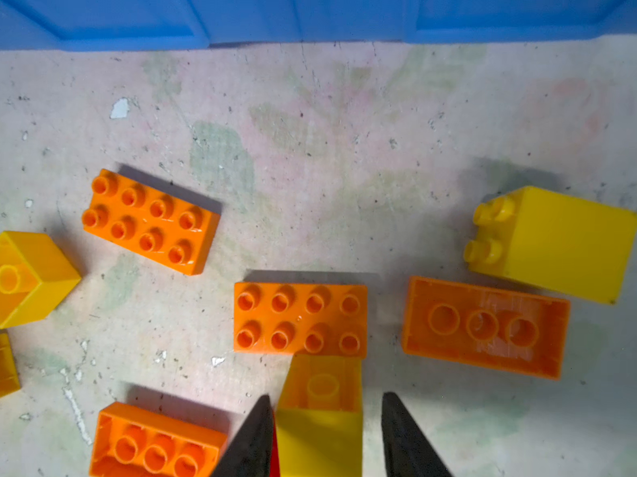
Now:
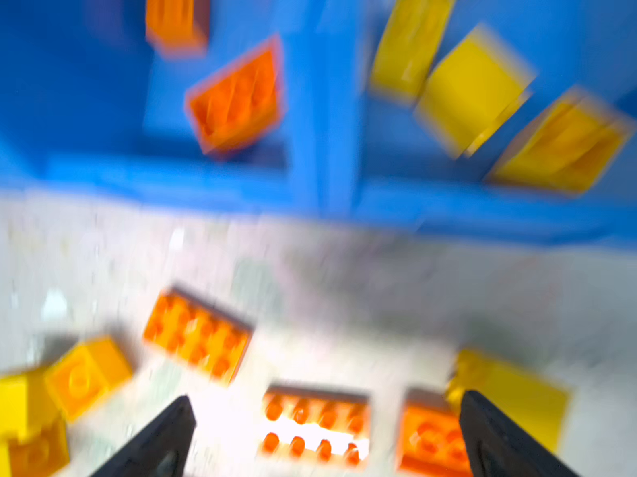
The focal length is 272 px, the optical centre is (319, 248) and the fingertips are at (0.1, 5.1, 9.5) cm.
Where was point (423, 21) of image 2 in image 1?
out of view
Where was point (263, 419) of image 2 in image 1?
[236, 311]
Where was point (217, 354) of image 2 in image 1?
[175, 237]
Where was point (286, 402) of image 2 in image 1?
[263, 289]
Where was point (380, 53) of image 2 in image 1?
out of view
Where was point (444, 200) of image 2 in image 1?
out of view
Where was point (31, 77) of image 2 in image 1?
out of view
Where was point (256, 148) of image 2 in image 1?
out of view
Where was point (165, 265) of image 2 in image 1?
[108, 143]
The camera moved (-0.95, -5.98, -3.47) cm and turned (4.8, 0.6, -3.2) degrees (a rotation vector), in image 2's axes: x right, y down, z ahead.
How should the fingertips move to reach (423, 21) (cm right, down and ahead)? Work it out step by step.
Match in image 1: out of view, so can't triangulate
Estimated depth ≈ 15.6 cm
Right of the camera ≈ 6.0 cm
Down from the camera ≈ -12.2 cm
Offset = (right, down, depth) - fingertips = (6.0, -12.2, 15.6) - (0.1, 5.1, 9.5) = (5.9, -17.3, 6.1) cm
If I closed now, would that point be between the fingertips? no
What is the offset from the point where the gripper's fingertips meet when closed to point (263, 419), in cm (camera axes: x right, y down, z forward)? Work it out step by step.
Match in image 1: (236, 311)
Lens distortion: small, but non-square pixels can throw off triangulation
Estimated depth ≈ 16.6 cm
Right of the camera ≈ -3.5 cm
Down from the camera ≈ 9.8 cm
Offset = (right, down, depth) - fingertips = (-3.5, 9.8, 16.6) - (0.1, 5.1, 9.5) = (-3.6, 4.7, 7.1) cm
If I closed now, would that point be between the fingertips? no
